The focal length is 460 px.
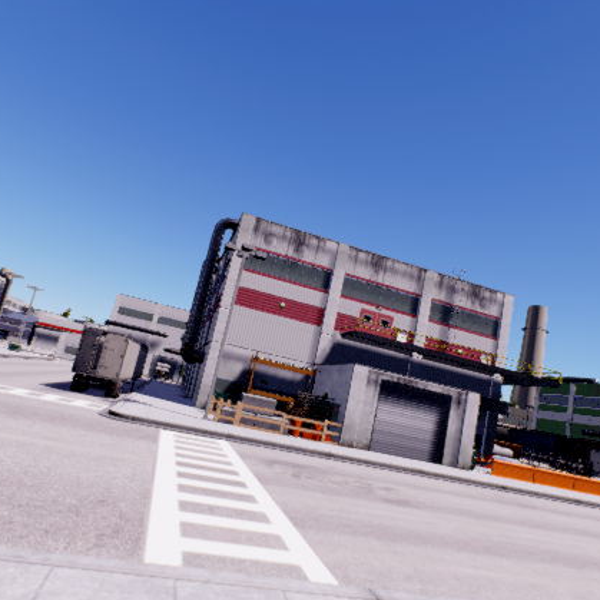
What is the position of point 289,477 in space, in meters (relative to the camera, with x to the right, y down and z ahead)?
(-0.32, 5.79, 14.53)

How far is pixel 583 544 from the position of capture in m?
13.8

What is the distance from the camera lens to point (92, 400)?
2504 cm

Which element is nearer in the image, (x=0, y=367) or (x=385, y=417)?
(x=385, y=417)

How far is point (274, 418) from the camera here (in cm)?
2592

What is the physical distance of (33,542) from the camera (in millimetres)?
5923

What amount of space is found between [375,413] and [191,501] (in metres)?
19.6

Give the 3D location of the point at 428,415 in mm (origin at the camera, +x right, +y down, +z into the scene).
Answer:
(8188, 7522, 28837)

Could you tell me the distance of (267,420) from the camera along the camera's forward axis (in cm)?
2552

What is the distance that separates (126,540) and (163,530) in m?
0.84

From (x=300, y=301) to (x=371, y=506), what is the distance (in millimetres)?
23667

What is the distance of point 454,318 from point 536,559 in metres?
30.0

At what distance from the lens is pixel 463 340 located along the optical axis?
39.2 m

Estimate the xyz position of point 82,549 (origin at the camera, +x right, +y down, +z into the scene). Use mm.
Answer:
(-2919, 3375, 6019)

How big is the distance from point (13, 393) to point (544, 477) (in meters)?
31.7

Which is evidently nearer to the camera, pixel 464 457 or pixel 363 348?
pixel 464 457

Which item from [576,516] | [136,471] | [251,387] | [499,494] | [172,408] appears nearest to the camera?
[136,471]

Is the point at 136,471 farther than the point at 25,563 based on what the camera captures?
Yes

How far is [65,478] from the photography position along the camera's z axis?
29.8 feet

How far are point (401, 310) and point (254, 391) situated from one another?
1440 centimetres

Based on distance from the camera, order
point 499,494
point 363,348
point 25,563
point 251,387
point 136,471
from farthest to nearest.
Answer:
point 363,348
point 251,387
point 499,494
point 136,471
point 25,563

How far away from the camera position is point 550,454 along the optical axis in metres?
76.8

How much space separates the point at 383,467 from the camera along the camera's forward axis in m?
22.1
